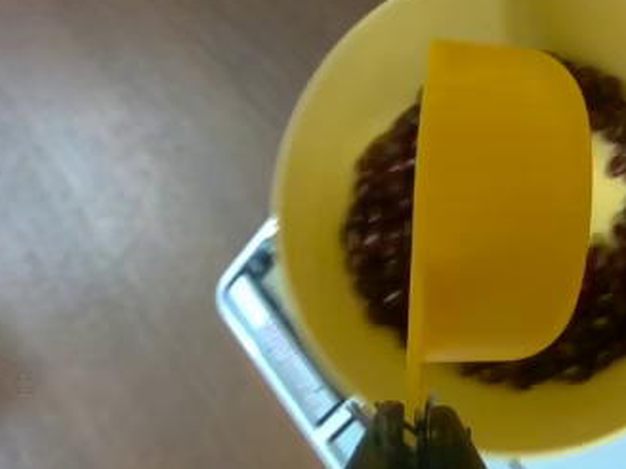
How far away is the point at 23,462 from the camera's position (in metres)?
0.340

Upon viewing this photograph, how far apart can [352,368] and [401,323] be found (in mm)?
23

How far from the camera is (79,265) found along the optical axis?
1.083 feet

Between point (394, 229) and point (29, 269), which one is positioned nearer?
point (394, 229)

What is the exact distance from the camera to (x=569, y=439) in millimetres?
130

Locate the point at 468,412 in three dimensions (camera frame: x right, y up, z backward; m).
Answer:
(0.038, -0.044, -0.150)

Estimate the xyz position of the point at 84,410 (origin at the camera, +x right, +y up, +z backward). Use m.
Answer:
(-0.106, -0.084, -0.322)

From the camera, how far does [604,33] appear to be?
14.8cm

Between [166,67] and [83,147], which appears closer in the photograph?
[166,67]

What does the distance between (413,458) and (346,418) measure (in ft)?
0.525

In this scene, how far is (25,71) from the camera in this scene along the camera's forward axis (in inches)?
14.23

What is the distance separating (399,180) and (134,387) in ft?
0.617

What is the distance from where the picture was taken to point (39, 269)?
345 millimetres

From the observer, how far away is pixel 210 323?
0.943 ft

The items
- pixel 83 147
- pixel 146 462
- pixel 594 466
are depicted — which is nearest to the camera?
pixel 594 466

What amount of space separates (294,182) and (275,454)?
0.455 feet

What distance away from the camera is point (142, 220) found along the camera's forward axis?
0.312 m

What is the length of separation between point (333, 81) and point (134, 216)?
0.173m

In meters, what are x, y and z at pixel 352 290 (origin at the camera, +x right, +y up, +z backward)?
(0.012, -0.016, -0.177)

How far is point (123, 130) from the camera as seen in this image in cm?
32.2

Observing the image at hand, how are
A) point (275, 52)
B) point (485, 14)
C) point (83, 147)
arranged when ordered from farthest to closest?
point (83, 147) → point (275, 52) → point (485, 14)

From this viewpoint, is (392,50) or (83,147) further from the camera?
(83,147)

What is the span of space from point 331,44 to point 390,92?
101 mm
